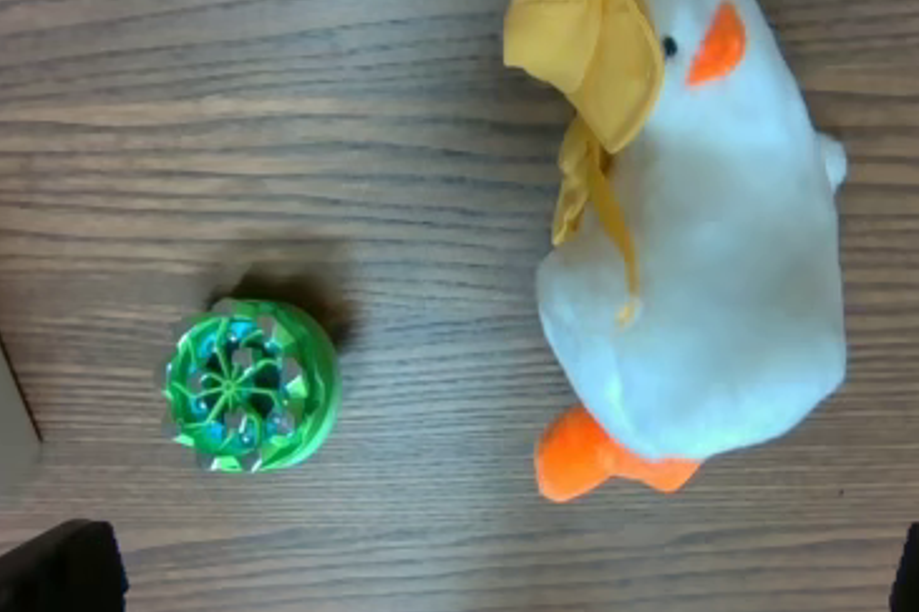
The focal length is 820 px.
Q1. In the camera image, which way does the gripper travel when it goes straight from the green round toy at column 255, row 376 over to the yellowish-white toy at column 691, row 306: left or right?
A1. right

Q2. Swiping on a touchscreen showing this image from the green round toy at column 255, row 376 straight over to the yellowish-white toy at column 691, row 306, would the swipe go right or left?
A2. right

